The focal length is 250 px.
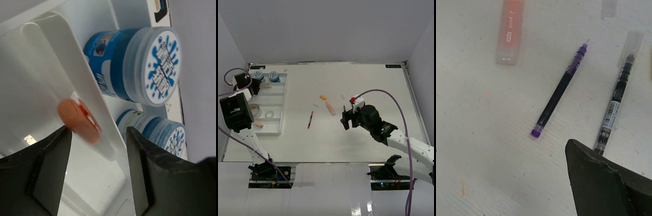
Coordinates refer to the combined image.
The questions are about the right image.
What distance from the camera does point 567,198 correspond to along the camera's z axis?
25.1 centimetres

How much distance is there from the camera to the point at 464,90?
10.59 inches

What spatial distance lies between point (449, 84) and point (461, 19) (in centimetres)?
8.1

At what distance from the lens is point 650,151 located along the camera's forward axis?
26.5 cm

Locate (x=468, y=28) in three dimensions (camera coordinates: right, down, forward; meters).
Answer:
(-0.089, -0.095, 0.285)

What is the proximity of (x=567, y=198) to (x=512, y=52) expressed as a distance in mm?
164

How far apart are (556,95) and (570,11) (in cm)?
10.4

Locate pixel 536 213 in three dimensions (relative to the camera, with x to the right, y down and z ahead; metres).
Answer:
(-0.008, 0.107, 0.246)

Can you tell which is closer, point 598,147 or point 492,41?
point 598,147

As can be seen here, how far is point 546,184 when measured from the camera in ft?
0.827

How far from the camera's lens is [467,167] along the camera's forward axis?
0.251m

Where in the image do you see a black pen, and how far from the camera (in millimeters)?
(613, 105), 265 millimeters

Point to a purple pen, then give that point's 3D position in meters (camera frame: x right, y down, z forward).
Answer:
(561, 91), at (0.017, -0.017, 0.266)

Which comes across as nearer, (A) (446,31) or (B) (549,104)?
(B) (549,104)

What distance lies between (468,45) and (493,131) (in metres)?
0.105

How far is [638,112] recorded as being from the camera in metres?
0.274

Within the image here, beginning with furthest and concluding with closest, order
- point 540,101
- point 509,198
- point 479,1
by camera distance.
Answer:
point 479,1 → point 540,101 → point 509,198

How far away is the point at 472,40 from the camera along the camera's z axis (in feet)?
0.925

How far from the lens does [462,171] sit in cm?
25.0

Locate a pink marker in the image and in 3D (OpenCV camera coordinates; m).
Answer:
(510, 25), at (-0.038, -0.091, 0.274)
